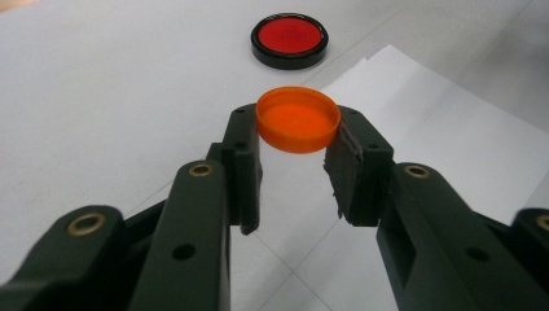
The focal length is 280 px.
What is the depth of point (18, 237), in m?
0.158
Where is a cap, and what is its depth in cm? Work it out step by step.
Pixel: (289, 35)
Edge pixels: (251, 41), (326, 41)
Size in the image = 326 - 251 = 75 px
Actual size: about 6.5 cm
Distance = focal length * actual size / size in the image = 280 * 6.5 / 75 = 24.3 cm
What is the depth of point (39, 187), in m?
0.176
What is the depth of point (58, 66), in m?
0.243
